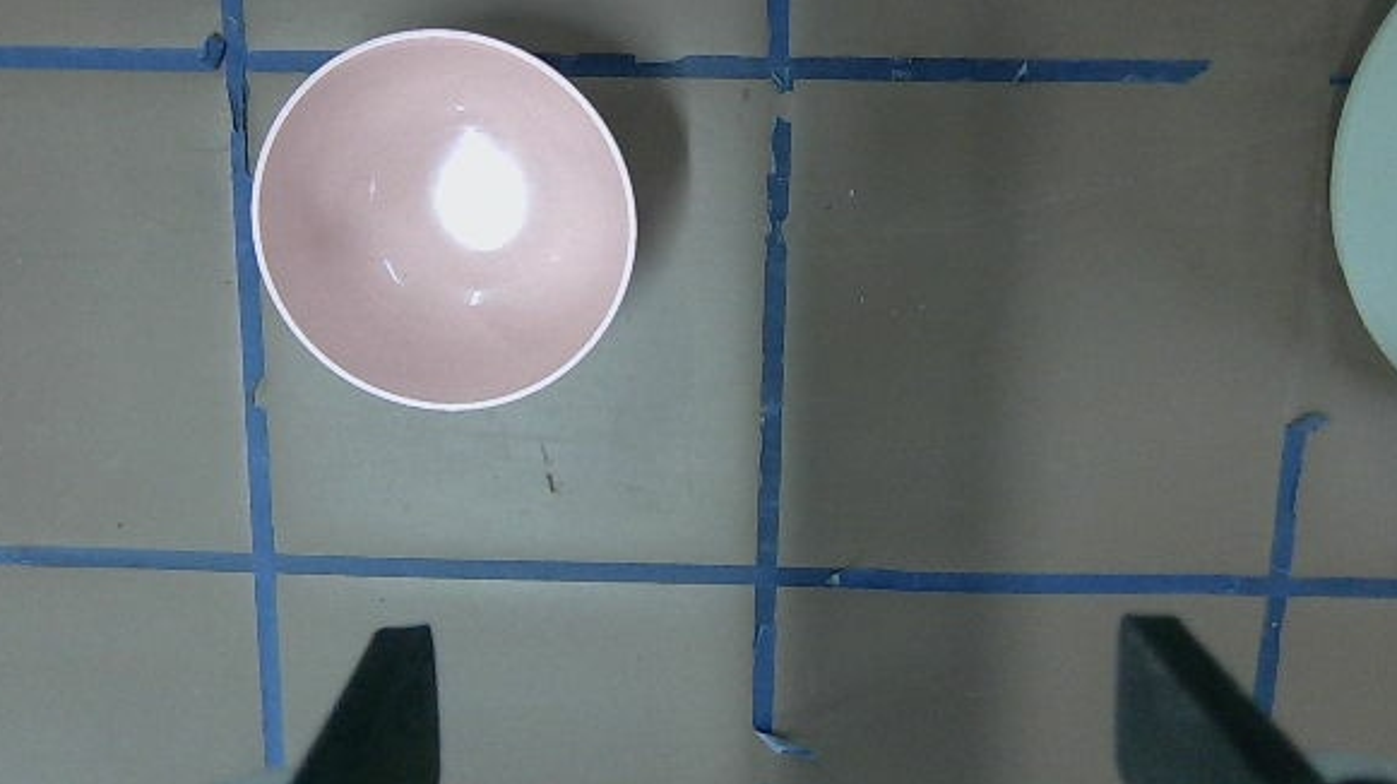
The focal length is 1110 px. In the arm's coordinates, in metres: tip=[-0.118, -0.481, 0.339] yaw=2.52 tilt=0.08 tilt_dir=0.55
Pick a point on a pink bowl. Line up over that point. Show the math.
Pink bowl: at (448, 224)
Where the gripper would land: (734, 242)
Gap right in the picture ≈ -0.127 m
Gap up in the picture ≈ 0.010 m
Picture right, in the arm's axes = (cos(yaw), sin(yaw)) = (cos(2.52), sin(2.52)) = (-0.813, 0.582)
Picture up, in the arm's axes = (-sin(yaw), cos(yaw)) = (-0.582, -0.813)
Move = gap right * picture right + gap up * picture up = -0.127 * (-0.813, 0.582) + 0.010 * (-0.582, -0.813) = (0.097, -0.082) m
New position = tip + move = (-0.118, -0.481) + (0.097, -0.082) = (-0.021, -0.563) m
Distance to move = sqrt(0.097^2 + (-0.082)^2) = 0.127 m
Lined up already (within 0.02 m)? 0.127 >= 0.02, so no
